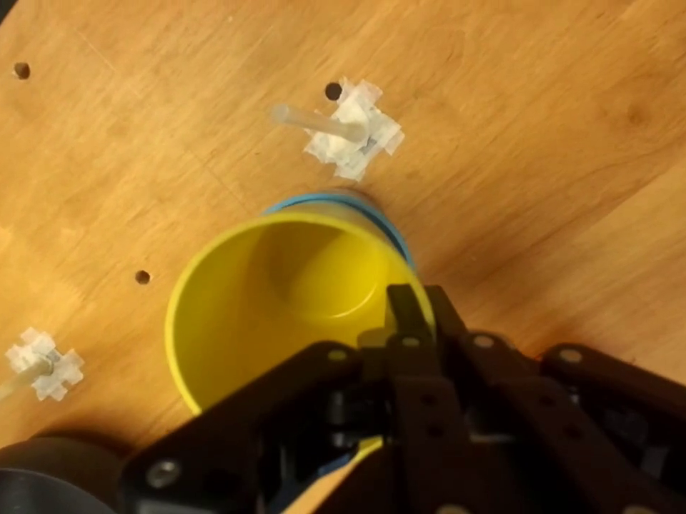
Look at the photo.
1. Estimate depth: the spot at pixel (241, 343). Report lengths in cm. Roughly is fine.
19 centimeters
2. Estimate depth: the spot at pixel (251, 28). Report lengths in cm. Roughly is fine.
27 centimeters
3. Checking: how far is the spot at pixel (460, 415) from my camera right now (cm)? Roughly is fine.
9 centimeters
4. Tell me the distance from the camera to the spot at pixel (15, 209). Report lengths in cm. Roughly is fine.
31 centimeters
